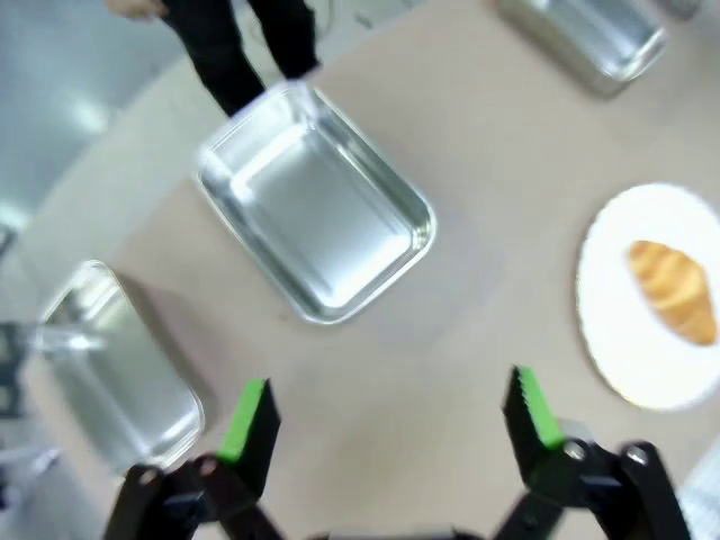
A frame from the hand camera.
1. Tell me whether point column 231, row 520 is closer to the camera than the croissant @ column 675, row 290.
Yes
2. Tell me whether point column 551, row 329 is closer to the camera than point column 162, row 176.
Yes
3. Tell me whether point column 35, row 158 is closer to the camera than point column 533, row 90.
No
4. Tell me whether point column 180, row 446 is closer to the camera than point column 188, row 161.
Yes
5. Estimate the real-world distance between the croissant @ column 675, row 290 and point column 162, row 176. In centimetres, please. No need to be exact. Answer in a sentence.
The distance from the croissant @ column 675, row 290 to point column 162, row 176 is 154 centimetres.
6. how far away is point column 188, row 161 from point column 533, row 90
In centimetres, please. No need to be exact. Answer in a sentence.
distance from point column 533, row 90 to point column 188, row 161 is roughly 132 centimetres
